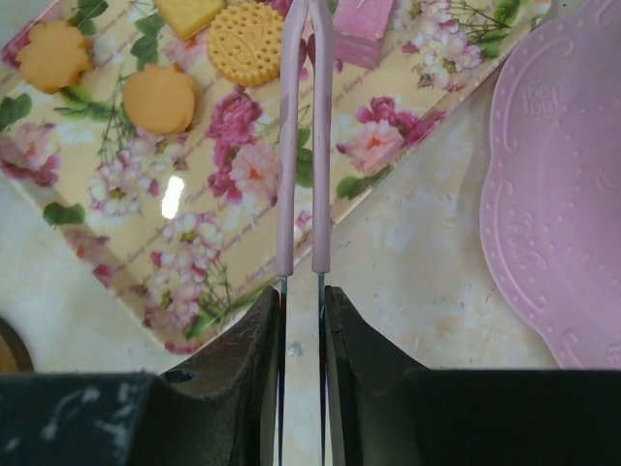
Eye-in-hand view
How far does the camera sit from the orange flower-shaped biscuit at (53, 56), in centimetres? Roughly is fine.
Approximately 24 centimetres.
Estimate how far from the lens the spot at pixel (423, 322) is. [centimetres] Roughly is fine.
Approximately 23 centimetres.
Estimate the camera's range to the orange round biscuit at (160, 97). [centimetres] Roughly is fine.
Approximately 23 centimetres.
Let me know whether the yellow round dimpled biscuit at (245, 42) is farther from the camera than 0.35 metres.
No.
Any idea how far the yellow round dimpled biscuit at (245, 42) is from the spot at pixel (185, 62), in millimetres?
Approximately 41 millimetres.
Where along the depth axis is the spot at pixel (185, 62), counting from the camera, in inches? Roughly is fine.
Approximately 10 inches.
